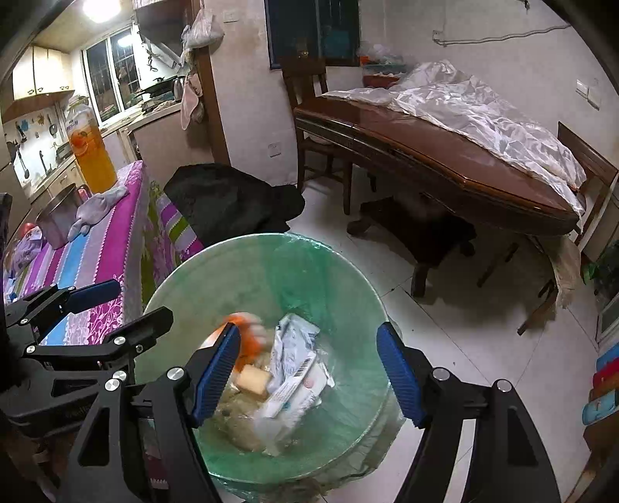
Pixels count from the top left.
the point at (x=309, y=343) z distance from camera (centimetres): 32.2
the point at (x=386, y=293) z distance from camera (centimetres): 104.1
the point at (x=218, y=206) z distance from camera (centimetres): 119.9
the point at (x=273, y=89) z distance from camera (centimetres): 117.9
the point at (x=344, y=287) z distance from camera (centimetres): 24.9
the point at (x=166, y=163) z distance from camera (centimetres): 133.9
